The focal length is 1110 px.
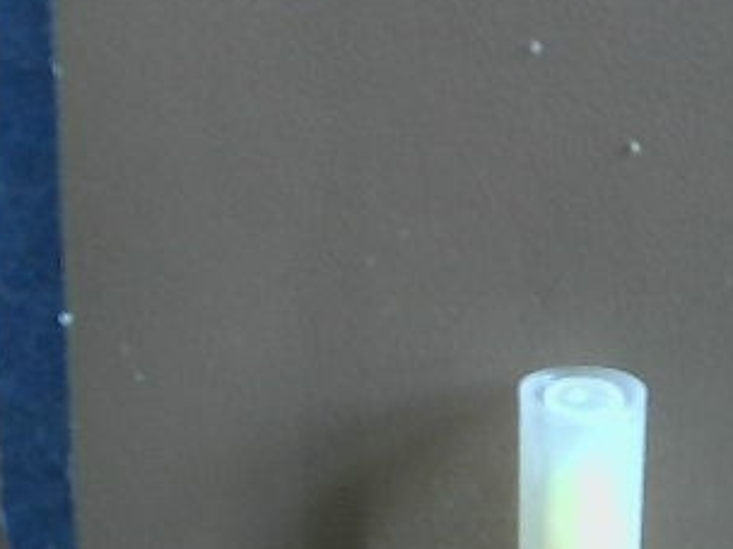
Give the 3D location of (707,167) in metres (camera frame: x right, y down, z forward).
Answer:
(0.043, -0.013, 0.136)

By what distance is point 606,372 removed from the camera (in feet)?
0.475

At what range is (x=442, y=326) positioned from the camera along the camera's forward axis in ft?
0.478

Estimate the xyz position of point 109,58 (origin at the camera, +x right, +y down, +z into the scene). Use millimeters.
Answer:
(-31, -26, 138)

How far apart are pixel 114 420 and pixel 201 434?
0.012 m

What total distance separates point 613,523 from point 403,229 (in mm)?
47

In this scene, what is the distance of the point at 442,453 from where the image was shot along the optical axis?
0.497 feet

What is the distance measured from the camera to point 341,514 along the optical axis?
0.511 ft

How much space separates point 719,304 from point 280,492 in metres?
0.064

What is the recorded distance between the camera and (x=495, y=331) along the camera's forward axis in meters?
0.145

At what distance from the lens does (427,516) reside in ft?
0.508

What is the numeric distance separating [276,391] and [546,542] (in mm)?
40

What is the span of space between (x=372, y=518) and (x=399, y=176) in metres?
0.048

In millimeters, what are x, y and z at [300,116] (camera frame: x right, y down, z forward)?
(-8, -20, 138)

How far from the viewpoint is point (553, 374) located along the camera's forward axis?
144 mm

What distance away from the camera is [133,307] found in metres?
0.148

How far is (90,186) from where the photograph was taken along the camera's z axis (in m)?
0.143

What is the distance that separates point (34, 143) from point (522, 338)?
0.066 m
